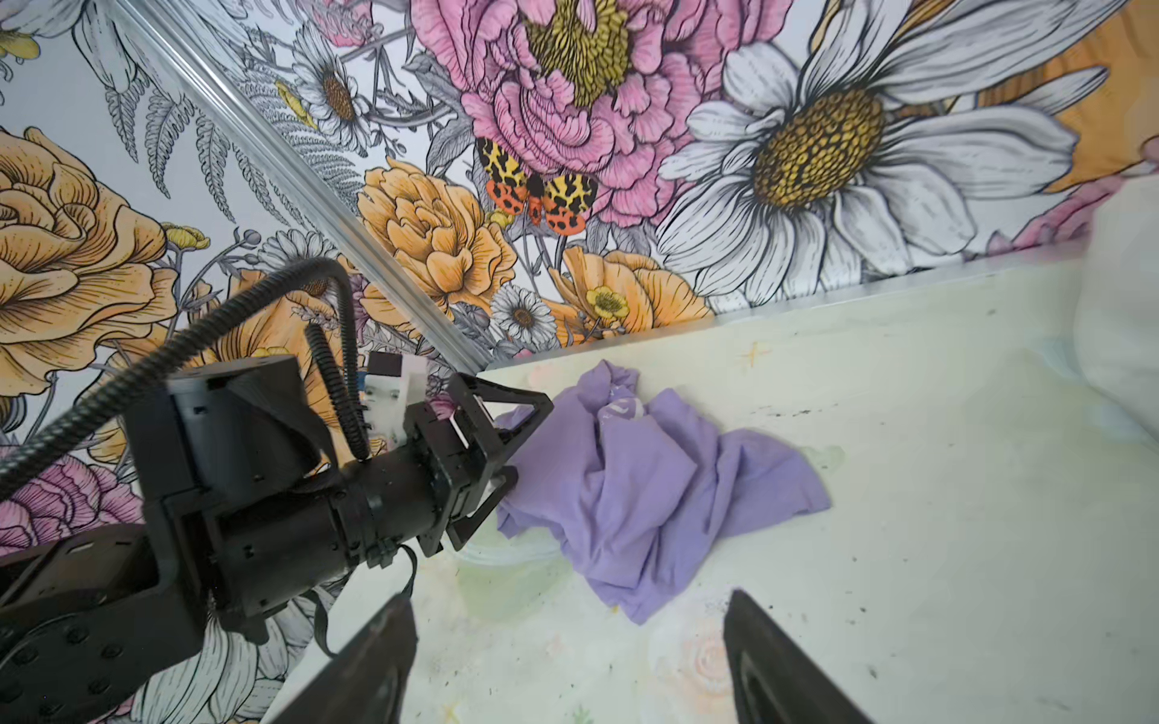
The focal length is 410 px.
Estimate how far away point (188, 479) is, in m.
0.189
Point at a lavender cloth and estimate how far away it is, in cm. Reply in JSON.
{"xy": [637, 484], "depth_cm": 33.2}
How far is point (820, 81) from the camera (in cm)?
31.9
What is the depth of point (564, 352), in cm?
67.4
